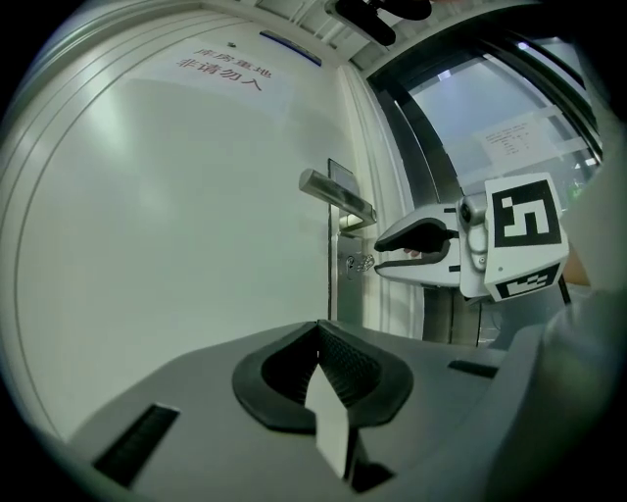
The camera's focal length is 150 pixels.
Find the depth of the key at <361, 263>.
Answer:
Approximately 24.5 cm.
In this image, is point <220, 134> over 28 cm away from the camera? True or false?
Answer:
False.
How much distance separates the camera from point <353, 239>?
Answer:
Approximately 24.1 cm.
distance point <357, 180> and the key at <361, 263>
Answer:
Approximately 17.6 cm.
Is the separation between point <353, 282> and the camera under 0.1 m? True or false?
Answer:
False.
